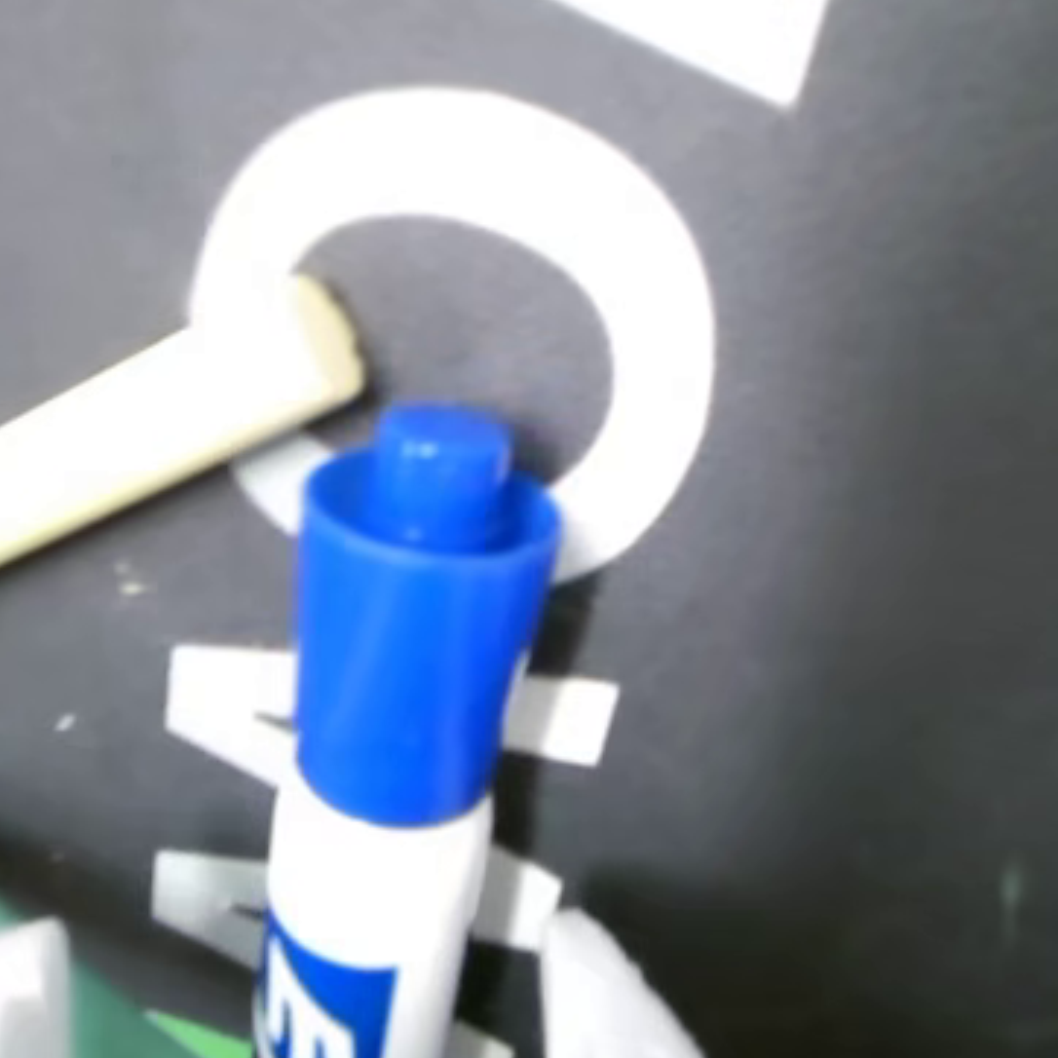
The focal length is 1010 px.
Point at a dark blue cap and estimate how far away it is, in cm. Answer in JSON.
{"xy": [431, 542], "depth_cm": 6.5}
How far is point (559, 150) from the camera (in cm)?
6.8
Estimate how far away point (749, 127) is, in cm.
6.5
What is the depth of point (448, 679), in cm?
6.6
